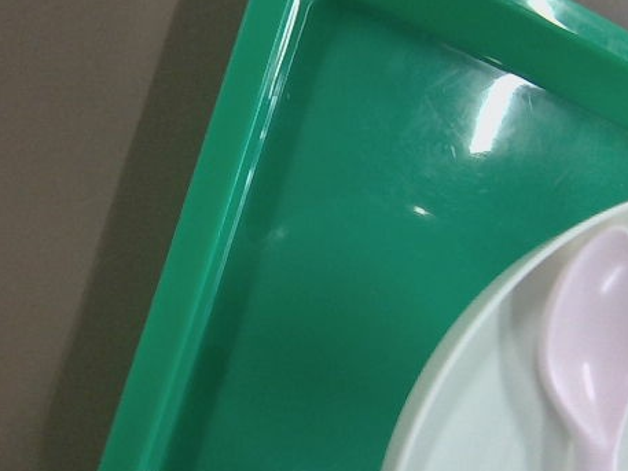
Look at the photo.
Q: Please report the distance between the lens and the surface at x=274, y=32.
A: About 22.4cm
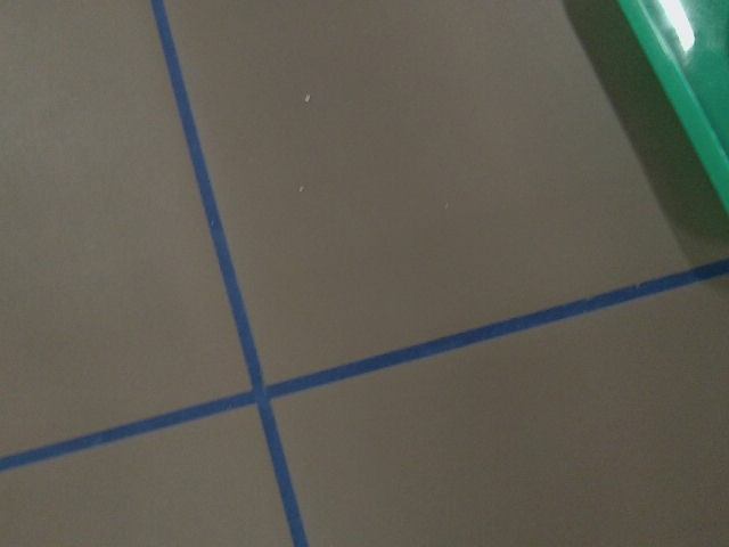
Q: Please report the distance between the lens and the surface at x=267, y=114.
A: About 40.3cm
